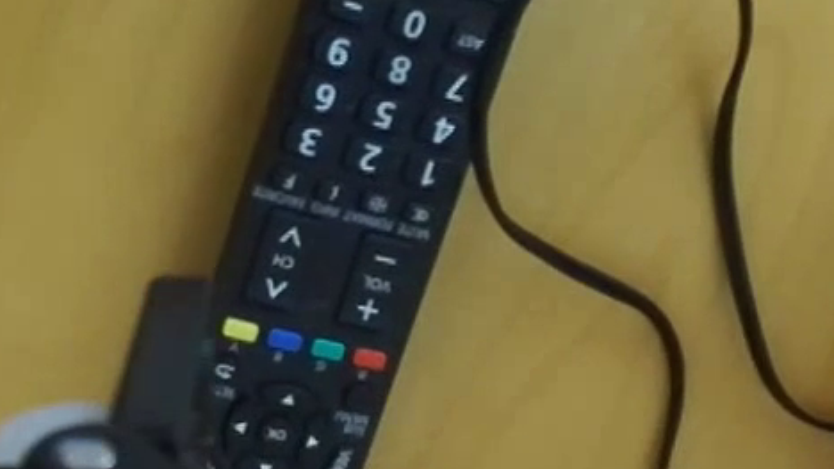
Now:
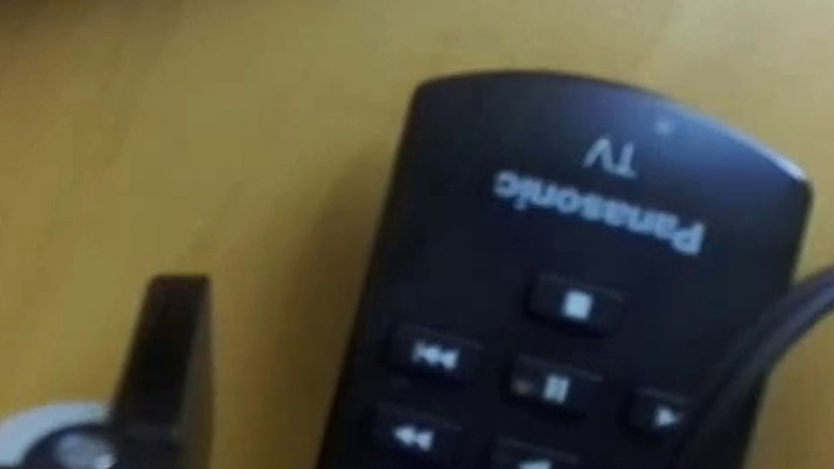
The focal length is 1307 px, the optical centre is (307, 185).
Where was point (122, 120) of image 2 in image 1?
out of view
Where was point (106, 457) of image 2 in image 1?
on the gripper
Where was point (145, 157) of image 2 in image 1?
out of view
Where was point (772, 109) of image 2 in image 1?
out of view
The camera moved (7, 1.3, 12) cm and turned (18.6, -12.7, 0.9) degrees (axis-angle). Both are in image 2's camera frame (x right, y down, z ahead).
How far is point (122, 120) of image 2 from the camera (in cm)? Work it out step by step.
Same point in image 1: out of view, so can't triangulate
Depth: about 18.1 cm
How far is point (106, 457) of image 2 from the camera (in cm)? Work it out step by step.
Same point in image 1: it moves with the camera, so can't triangulate
Depth: about 11.4 cm
